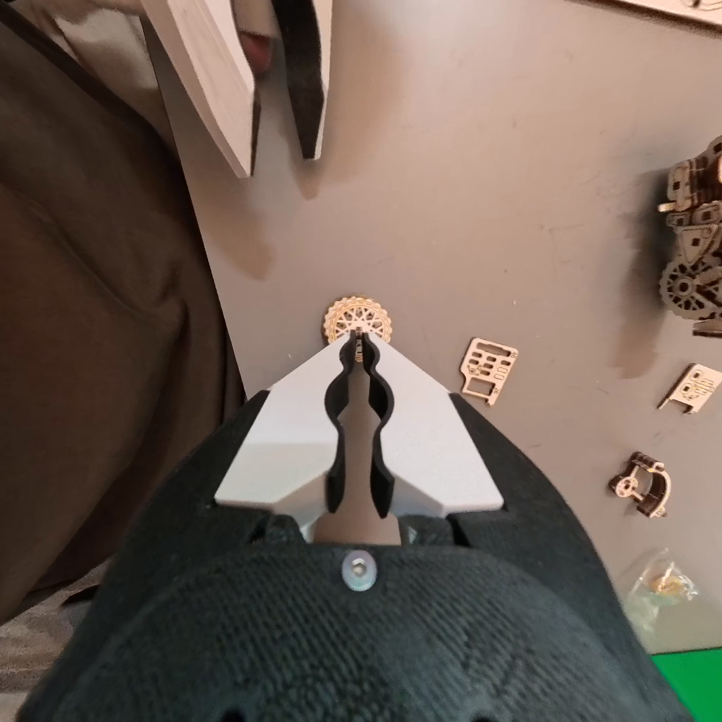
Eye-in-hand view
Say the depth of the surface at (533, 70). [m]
Roughly 0.137m from the viewpoint.
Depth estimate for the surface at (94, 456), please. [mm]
The camera is 162mm from the surface at (94, 456).
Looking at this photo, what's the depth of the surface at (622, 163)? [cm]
14.8cm.
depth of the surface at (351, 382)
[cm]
18.6cm or so.
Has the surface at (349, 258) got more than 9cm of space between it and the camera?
Yes
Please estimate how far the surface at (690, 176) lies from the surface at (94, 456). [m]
Around 0.319m.
